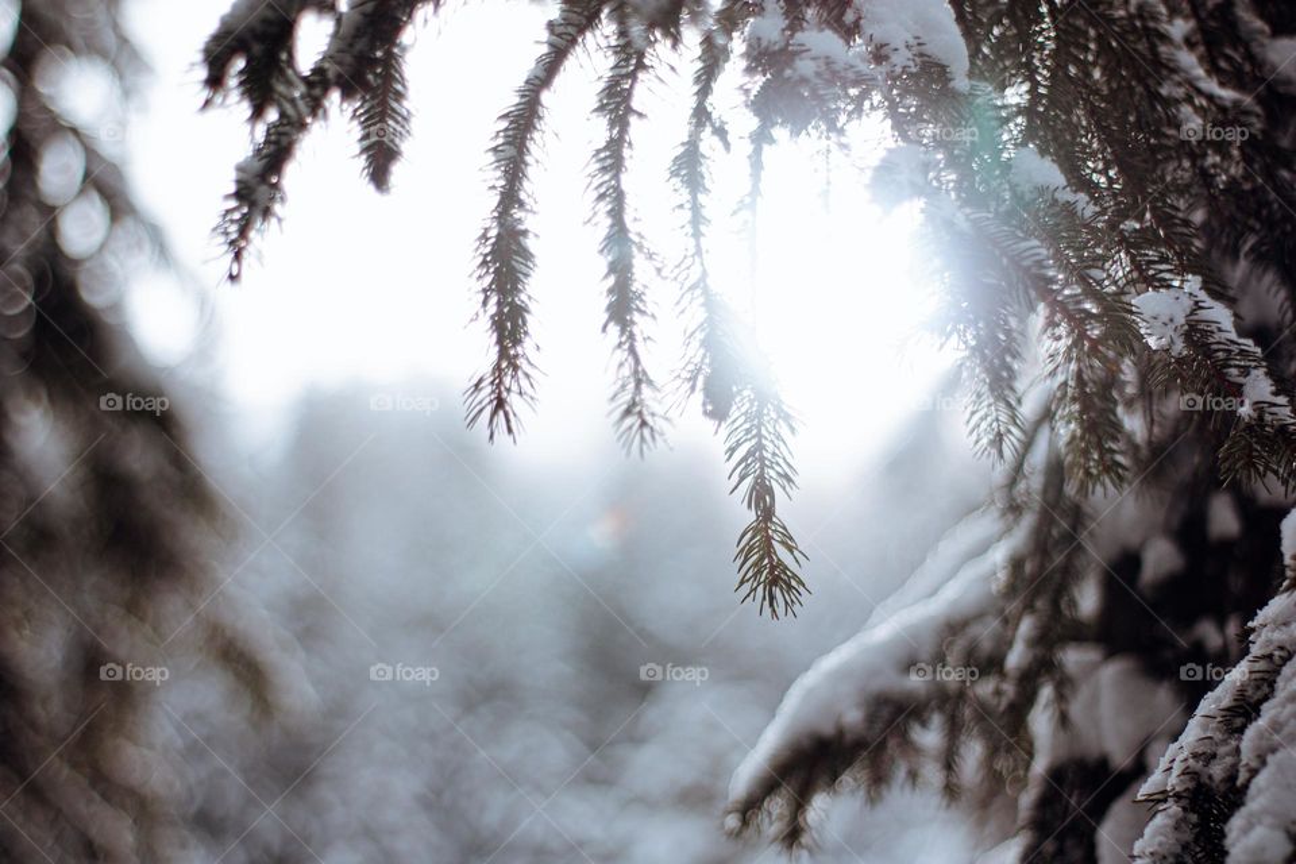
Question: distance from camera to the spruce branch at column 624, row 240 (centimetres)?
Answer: approximately 52.6cm

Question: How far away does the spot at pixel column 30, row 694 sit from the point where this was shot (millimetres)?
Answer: approximately 689mm

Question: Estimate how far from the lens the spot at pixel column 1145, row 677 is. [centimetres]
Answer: approximately 67.4cm

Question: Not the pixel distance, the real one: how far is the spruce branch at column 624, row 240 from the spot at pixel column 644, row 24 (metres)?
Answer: approximately 0.125m

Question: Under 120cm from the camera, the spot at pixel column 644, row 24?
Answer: yes

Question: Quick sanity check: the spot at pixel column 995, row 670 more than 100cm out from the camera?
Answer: no

